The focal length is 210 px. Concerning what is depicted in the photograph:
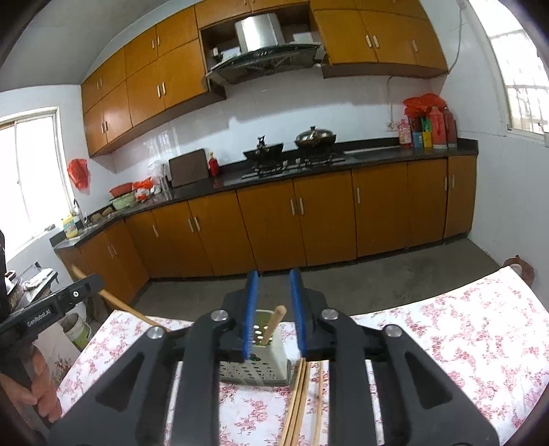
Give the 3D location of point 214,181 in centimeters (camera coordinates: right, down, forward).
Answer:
(-47.7, -34.1, 163.3)

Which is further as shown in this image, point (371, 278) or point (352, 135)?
point (352, 135)

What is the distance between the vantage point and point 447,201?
3.902ft

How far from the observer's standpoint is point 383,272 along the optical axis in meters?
1.330

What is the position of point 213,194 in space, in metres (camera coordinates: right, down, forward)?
(-0.410, -0.204, 1.386)

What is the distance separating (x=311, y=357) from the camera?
66mm

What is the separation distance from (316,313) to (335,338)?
17 millimetres

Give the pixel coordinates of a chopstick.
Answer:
(273,324)

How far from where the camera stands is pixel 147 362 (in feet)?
0.164

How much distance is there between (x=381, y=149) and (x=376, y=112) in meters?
0.374

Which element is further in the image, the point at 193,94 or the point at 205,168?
the point at 205,168

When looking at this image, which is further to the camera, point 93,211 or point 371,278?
point 93,211

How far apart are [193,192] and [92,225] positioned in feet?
3.993

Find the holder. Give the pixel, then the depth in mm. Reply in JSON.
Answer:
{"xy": [256, 360], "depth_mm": 238}

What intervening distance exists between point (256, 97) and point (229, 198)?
0.965 metres

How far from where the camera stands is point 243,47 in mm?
1177

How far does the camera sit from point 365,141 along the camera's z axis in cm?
162.3

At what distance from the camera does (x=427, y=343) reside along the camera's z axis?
0.259 metres

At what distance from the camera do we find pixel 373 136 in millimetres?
1601
